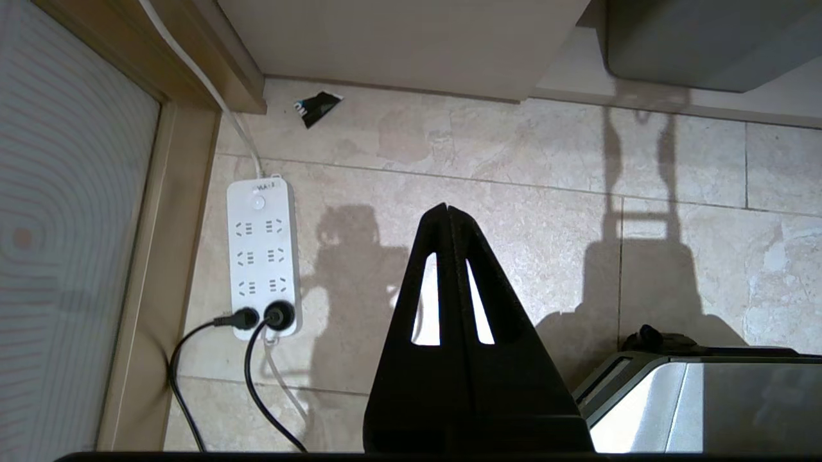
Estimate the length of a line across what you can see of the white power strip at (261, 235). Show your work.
True span ≈ 22.3 cm
Edges: (258, 179), (268, 339)
Span in the image = √((268 − 258)² + (339 − 179)²) = 160 px
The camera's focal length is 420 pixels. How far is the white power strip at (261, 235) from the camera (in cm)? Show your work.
Depth = focal length × true span / span in the image = 420 × 22.3 / 160 = 58.5 cm
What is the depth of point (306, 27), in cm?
50.0
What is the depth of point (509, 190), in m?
0.631
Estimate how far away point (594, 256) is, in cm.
62.1
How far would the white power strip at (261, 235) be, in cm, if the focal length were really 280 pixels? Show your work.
Depth = focal length × true span / span in the image = 280 × 22.3 / 160 = 39.0 cm
